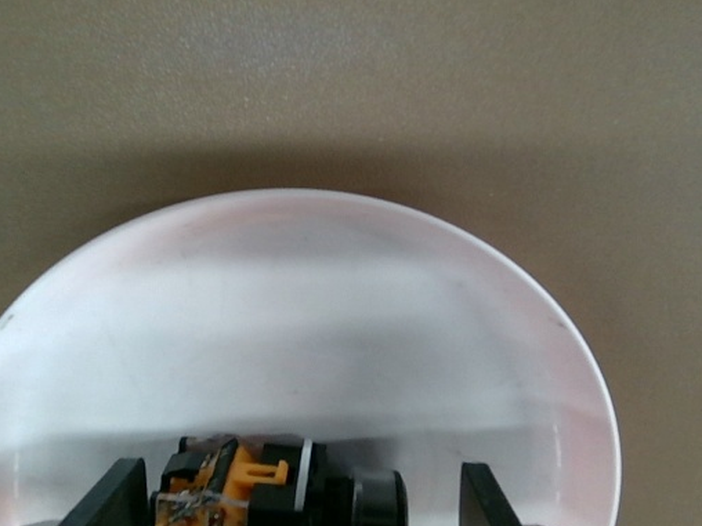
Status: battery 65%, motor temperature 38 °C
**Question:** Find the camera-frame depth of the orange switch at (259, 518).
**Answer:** around 5.2 inches

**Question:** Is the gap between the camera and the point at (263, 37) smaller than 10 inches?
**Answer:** yes

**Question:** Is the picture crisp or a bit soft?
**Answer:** The picture is a bit soft and grainy, with little fine detail.

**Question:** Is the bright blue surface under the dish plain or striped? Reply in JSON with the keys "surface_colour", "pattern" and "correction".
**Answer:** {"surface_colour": "brown", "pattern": "plain", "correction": "The surface is brown, not bright blue."}

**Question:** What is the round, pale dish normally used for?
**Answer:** It is normally used for holding or serving food.

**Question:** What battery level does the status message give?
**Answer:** The status message gives a battery level of 65%.

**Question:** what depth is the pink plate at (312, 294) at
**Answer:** around 5.8 inches

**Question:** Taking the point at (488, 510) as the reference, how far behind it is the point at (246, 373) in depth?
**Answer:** around 1.2 inches

